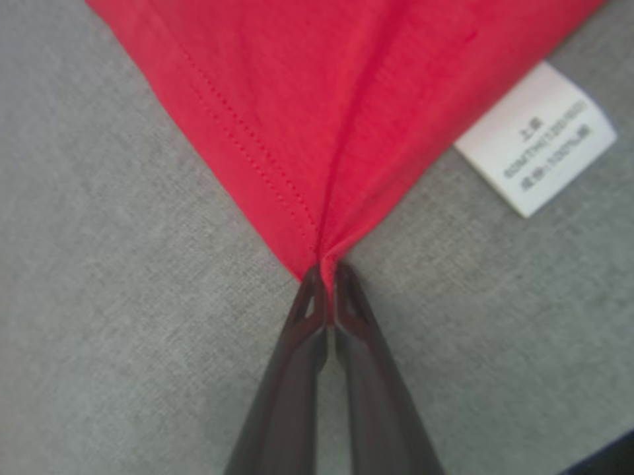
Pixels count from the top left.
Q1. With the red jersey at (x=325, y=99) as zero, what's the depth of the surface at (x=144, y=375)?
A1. approx. 2.6 cm

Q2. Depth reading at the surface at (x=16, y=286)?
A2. approx. 12.8 cm

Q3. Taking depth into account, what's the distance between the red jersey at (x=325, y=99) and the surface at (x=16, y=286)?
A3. approx. 13.9 cm

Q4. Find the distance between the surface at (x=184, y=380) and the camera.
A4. approx. 10.7 cm

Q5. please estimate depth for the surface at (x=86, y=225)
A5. approx. 11.4 cm

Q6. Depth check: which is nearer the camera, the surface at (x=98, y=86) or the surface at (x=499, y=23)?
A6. the surface at (x=499, y=23)

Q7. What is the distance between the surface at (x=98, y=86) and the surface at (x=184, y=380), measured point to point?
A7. approx. 10.1 cm

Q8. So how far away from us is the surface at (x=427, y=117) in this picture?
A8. approx. 7.8 cm

